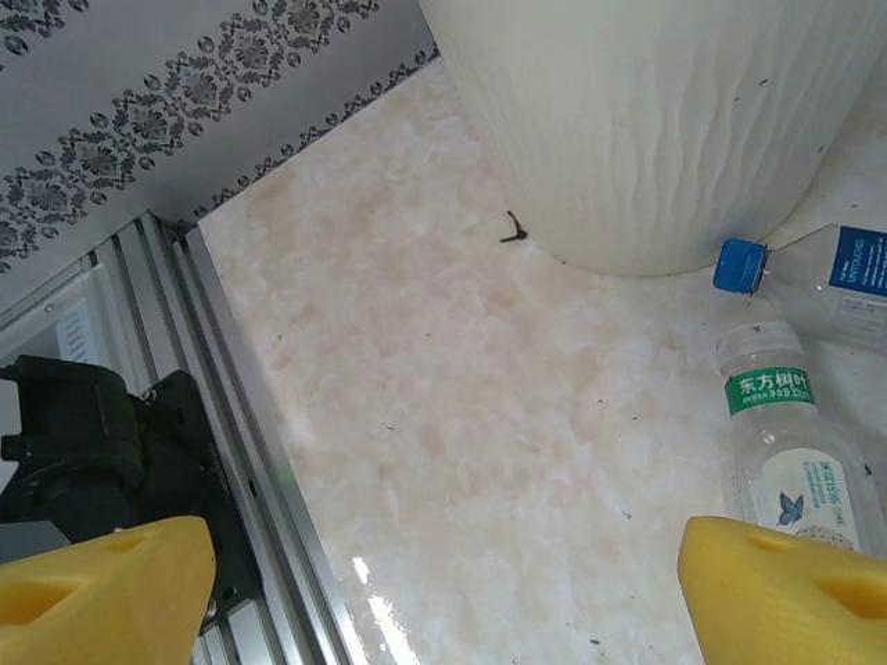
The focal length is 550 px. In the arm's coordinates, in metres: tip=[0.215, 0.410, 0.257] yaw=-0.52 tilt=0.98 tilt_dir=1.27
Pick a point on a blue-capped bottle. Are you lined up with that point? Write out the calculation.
Blue-capped bottle: pixel (826, 277)
Going straight down, the gripper lands at: (584, 602)
Offset right in the image ≈ 0.150 m
Offset up in the image ≈ 0.148 m
Image right, in the arm's axes = (cos(yaw), sin(yaw)) = (cos(-0.52), sin(-0.52)) = (0.868, -0.497)
Image up, in the arm's axes = (-sin(yaw), cos(yaw)) = (0.497, 0.868)
Move = offset right × image right + offset up × image up = 0.150 × (0.868, -0.497) + 0.148 × (0.497, 0.868) = (0.204, 0.054) m
Target = tip + move = (0.215, 0.410) + (0.204, 0.054) = (0.419, 0.464) m
Length of the move = √(0.204² + 0.054²) = 0.211 m
Lined up (within 0.02 m)? 0.211 ≥ 0.02, so no
